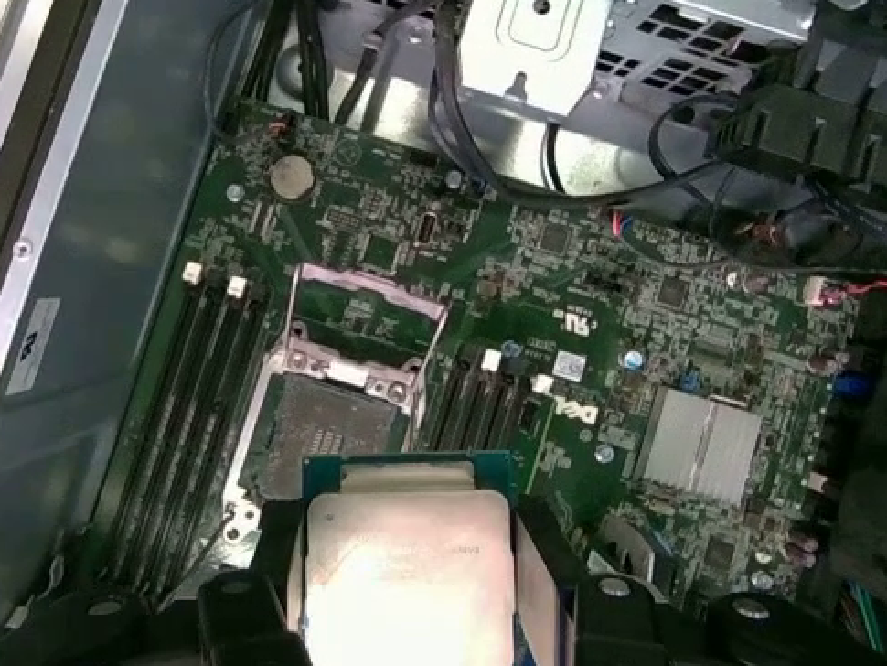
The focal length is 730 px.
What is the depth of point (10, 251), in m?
0.183
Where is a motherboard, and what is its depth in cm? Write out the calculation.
Position in the image: (361, 306)
Edges: (153, 332), (800, 529)
Apparent span = √((800 - 153)² + (529 - 332)²) = 676 px
Actual span ≈ 30.3 cm
Depth = focal length × actual span / apparent span = 730 × 30.3 / 676 = 32.7 cm
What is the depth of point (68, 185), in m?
0.190
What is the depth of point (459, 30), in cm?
26.6
